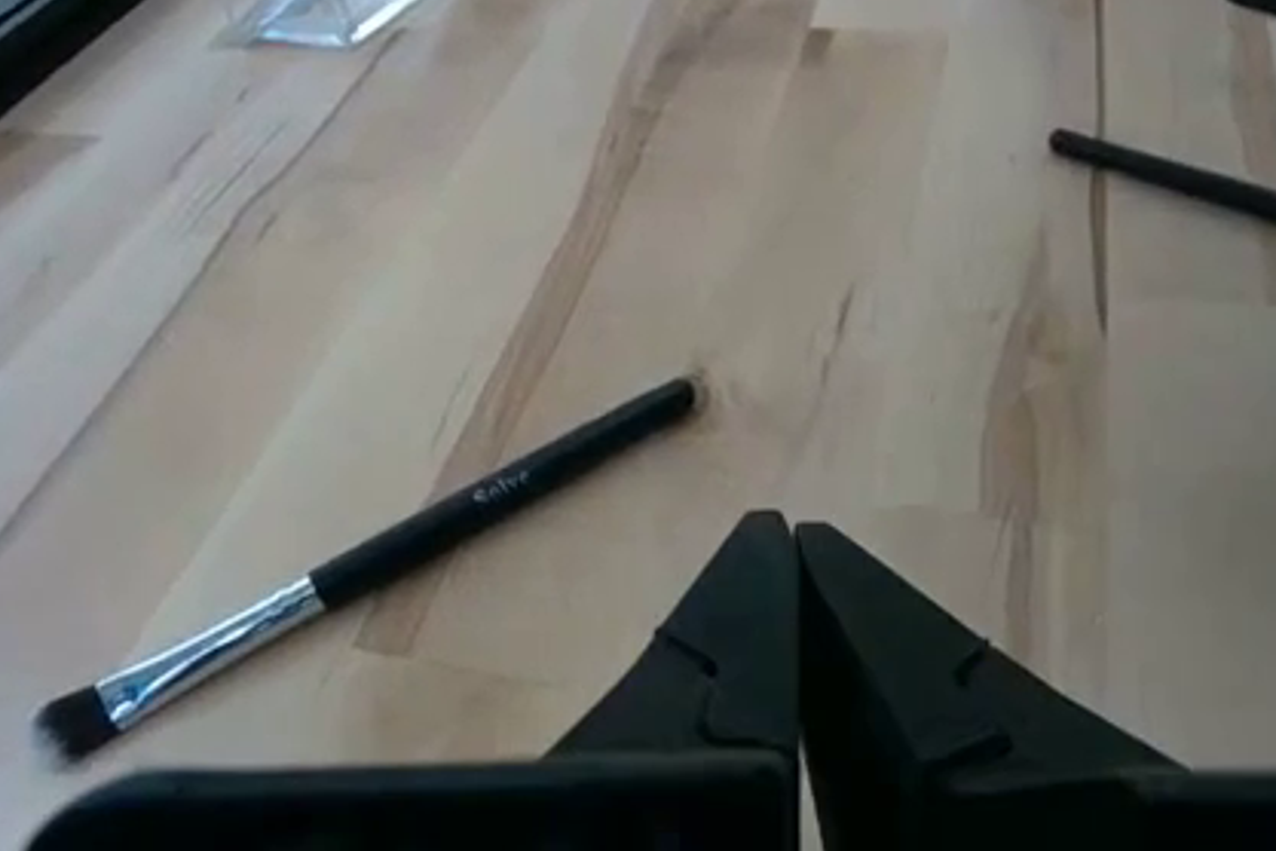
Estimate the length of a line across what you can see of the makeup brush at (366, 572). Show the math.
True size ≈ 13.6 cm
Edge pixels: (46, 740), (703, 397)
Apparent size = √((703 - 46)² + (740 - 397)²) = 741 px
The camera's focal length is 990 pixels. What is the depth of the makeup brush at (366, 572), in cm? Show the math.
Depth = focal length × true size / apparent size = 990 × 13.6 / 741 = 18.2 cm
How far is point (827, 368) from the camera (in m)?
0.21
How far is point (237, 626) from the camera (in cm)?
18.5
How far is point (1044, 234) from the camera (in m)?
0.23
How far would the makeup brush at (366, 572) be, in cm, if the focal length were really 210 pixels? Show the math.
Depth = focal length × true size / apparent size = 210 × 13.6 / 741 = 3.9 cm
